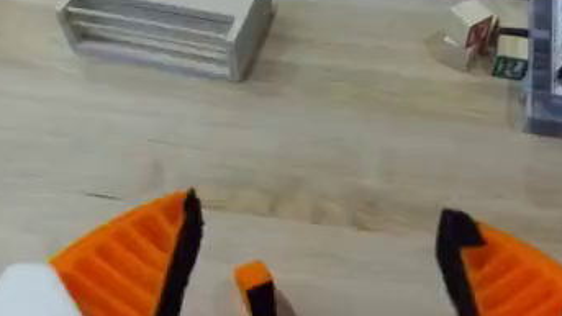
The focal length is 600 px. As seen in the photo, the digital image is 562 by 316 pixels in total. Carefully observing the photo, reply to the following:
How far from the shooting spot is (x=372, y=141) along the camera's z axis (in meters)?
0.549

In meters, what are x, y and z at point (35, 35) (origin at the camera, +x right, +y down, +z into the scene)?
(-0.257, -0.128, 0.649)

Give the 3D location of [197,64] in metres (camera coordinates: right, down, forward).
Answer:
(-0.082, -0.092, 0.602)

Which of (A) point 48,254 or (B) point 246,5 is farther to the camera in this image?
(B) point 246,5

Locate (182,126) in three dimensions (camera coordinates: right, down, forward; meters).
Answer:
(-0.091, -0.029, 0.569)

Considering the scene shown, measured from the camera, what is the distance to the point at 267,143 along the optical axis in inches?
21.75

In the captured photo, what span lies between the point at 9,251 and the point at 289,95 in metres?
0.281

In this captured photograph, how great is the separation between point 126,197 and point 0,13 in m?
0.293

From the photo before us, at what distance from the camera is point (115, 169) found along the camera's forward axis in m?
0.542

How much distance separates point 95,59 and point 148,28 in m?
0.067

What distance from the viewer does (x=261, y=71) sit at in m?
0.605

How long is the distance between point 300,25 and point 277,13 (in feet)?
0.100

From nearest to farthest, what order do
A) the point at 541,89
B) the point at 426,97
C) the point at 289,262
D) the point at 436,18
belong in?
the point at 289,262, the point at 541,89, the point at 426,97, the point at 436,18

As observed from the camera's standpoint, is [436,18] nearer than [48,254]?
No

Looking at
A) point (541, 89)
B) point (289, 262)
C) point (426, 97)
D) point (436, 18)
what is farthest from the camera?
point (436, 18)

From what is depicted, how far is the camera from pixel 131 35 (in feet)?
2.018

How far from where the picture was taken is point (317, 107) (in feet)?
1.887

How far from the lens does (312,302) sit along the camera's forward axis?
46.1cm

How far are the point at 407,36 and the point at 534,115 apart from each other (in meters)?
0.165

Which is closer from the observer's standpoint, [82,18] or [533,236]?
[533,236]

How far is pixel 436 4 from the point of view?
0.654m

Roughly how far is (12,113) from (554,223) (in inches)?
19.82

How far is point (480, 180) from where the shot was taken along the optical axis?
1.700 feet
